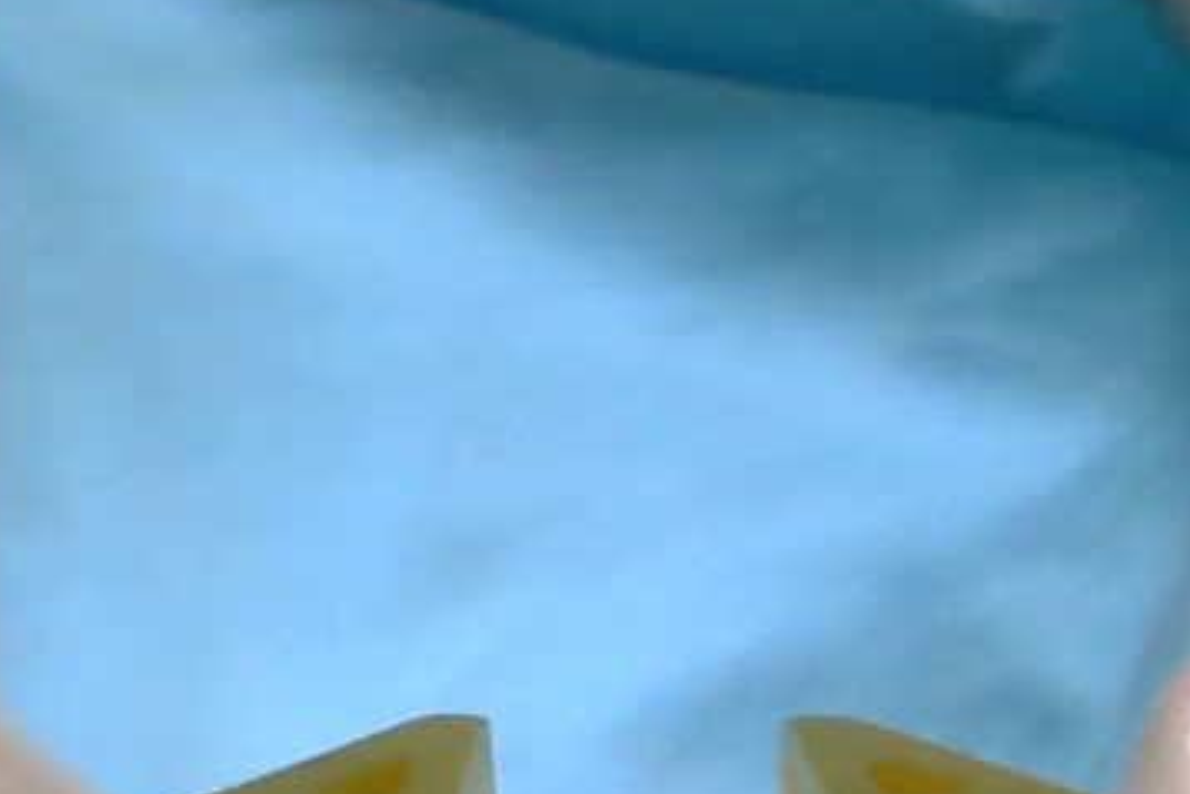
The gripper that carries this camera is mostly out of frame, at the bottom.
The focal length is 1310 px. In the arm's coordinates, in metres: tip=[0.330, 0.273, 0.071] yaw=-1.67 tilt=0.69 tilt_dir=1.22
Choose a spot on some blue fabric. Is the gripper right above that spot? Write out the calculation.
Blue fabric: at (636, 357)
Where the gripper would land: (966, 502)
Error right in the image ≈ -0.042 m
Error up in the image ≈ 0.007 m
Image right, in the arm's axes = (cos(yaw), sin(yaw)) = (cos(-1.67), sin(-1.67)) = (-0.099, -0.995)
Image up, in the arm's axes = (-sin(yaw), cos(yaw)) = (0.995, -0.099)
Move = error right × image right + error up × image up = -0.042 × (-0.099, -0.995) + 0.007 × (0.995, -0.099) = (0.011, 0.041) m
New position = tip + move = (0.330, 0.273) + (0.011, 0.041) = (0.341, 0.314) m
Length of the move = √(0.011² + 0.041²) = 0.042 m
Lined up (within 0.02 m)? 0.042 ≥ 0.02, so no
